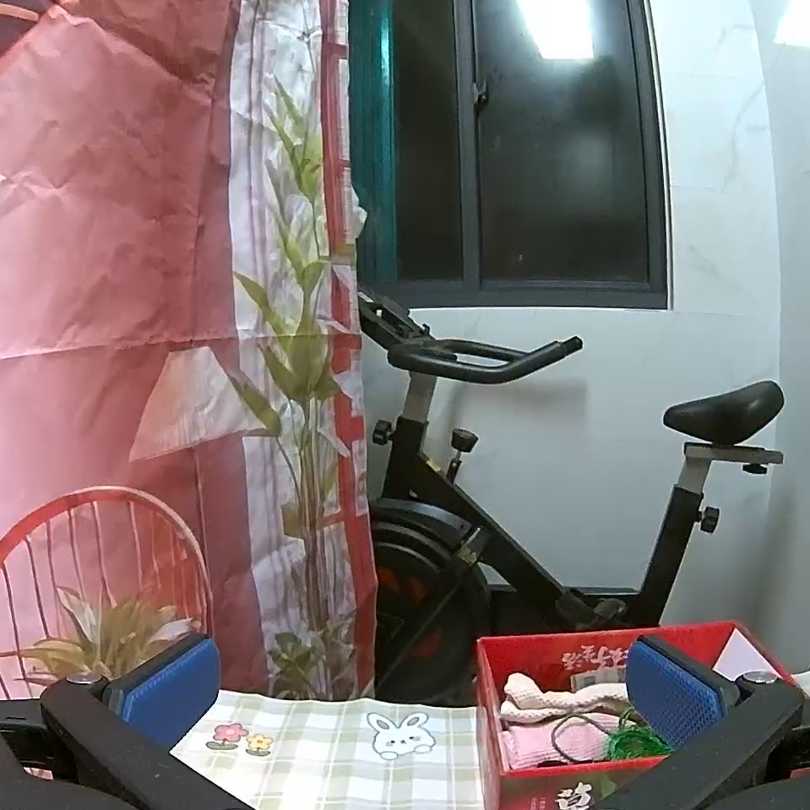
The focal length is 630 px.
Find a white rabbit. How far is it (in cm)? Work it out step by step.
Location: (391, 736)
Endpoints: (373, 738), (426, 729)
Size in the image = √((426 − 373)² + (738 − 729)²) = 54 px
True size ≈ 6.2 cm
Distance = focal length × true size / size in the image = 630 × 6.2 / 54 = 72.3 cm
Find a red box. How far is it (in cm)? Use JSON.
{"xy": [520, 795], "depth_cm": 44.9}
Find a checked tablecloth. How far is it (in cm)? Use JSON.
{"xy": [347, 765], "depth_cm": 64.2}
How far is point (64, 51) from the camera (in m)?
0.445
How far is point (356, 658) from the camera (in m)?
1.236
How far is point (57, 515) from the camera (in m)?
0.547
